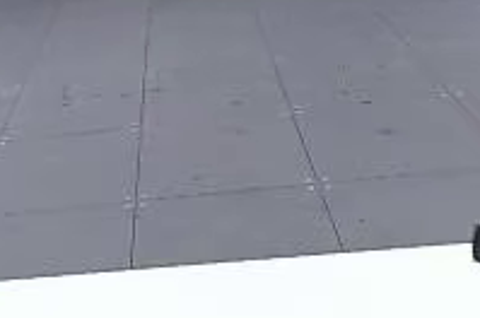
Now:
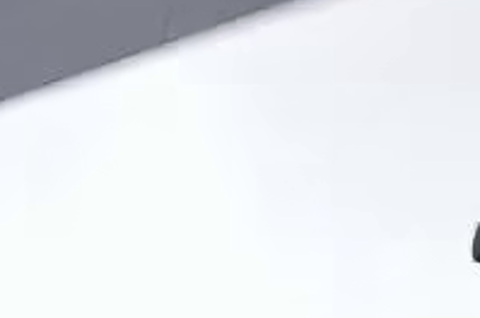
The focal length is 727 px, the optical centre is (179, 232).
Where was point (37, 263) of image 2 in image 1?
out of view
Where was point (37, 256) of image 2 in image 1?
out of view
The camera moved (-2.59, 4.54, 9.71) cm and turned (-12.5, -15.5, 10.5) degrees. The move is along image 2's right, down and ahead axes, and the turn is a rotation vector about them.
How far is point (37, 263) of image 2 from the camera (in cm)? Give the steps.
Same point in image 1: out of view, so can't triangulate
Depth ≈ 38.6 cm
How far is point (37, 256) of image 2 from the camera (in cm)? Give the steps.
Same point in image 1: out of view, so can't triangulate
Depth ≈ 39.2 cm
